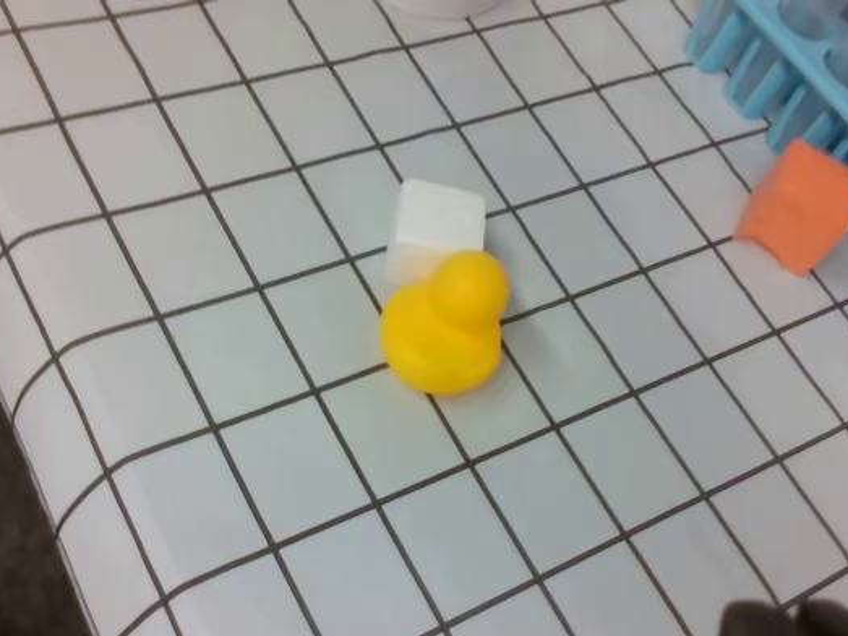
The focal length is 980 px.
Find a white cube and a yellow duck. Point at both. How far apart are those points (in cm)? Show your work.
White cube: at (433, 227), depth: about 36.3 cm
Yellow duck: at (445, 330), depth: about 34.7 cm
Gap across the image: about 3.9 cm
Depth gap = 36.3 - 34.7 = 1.6 cm
Straight-line distance = sqrt(gap across the image^2 + depth gap^2) = sqrt(3.9^2 + 1.6^2) = 4.2 cm
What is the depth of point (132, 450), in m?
0.326
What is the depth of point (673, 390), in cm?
38.8
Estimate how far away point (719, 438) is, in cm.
38.3
